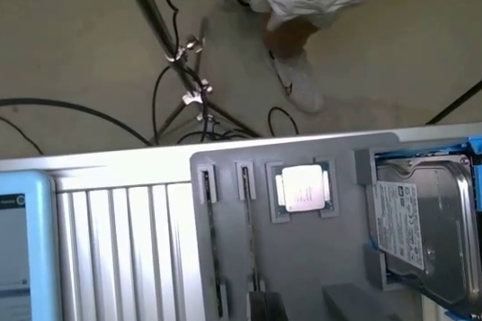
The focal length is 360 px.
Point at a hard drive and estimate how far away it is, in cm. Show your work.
Position in the image: (435, 254)
Opposite edges: (433, 157), (449, 309)
Apparent size = sqrt((449 - 433)**2 + (309 - 157)**2) = 153 px
Real size ~ 9.8 cm
Depth = focal length * real size / apparent size = 360 * 9.8 / 153 = 23.1 cm
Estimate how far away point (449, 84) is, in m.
1.211
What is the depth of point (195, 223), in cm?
34.4
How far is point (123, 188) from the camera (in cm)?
35.0
